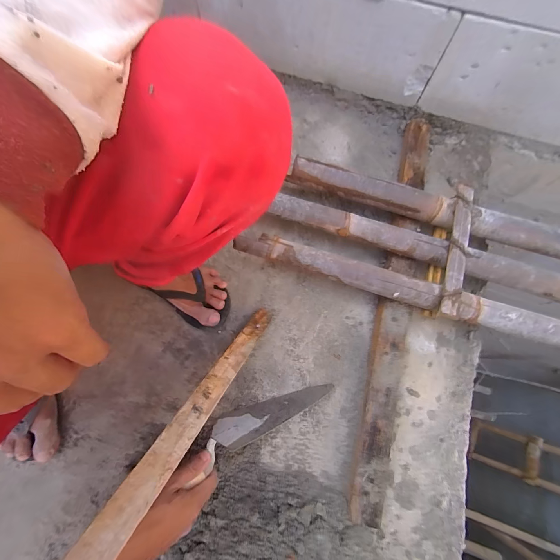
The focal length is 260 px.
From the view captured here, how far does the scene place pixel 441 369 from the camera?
522 millimetres

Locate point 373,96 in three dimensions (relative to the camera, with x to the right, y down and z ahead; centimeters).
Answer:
(24.8, -48.6, 69.0)

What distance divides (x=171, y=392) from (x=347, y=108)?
2.750 feet

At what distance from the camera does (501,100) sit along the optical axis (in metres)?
0.599

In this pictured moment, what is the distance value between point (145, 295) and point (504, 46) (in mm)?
881

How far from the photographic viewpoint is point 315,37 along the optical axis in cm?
61.1

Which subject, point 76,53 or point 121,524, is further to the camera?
point 121,524

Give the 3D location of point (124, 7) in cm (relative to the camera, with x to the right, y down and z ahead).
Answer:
(-8.8, -15.4, 14.6)

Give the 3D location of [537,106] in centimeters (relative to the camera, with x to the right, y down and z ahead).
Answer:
(58.1, -39.2, 58.6)

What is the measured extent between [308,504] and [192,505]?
0.631 ft

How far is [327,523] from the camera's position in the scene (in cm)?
40.7

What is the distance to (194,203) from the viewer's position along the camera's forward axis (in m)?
0.198

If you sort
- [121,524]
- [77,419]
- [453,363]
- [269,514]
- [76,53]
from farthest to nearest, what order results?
[453,363] → [77,419] → [269,514] → [121,524] → [76,53]

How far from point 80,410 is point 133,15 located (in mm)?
585

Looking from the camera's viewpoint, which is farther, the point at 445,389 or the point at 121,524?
the point at 445,389

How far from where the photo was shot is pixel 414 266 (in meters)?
0.554

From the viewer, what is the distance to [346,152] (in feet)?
2.271

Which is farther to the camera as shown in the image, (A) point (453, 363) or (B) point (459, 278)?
(A) point (453, 363)

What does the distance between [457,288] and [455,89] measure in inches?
19.31

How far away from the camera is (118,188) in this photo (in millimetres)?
195

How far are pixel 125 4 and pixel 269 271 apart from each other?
0.461 meters

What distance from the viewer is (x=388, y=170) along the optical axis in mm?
670

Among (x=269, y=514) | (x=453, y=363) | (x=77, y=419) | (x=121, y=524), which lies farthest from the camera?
(x=453, y=363)
